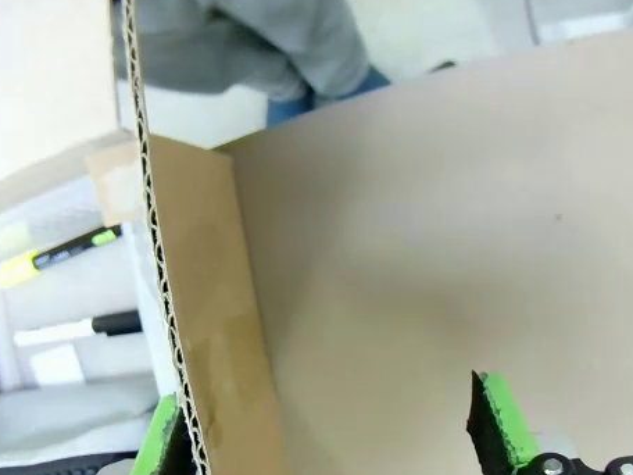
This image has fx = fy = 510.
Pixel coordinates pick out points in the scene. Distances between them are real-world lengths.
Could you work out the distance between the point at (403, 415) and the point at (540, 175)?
About 14.2 centimetres
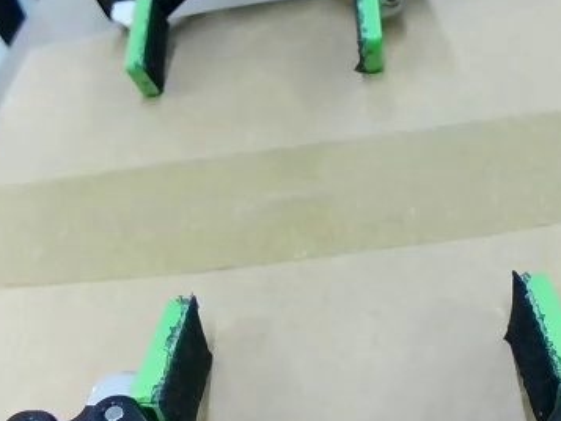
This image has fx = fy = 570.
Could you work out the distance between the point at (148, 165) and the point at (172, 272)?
About 5.4 centimetres
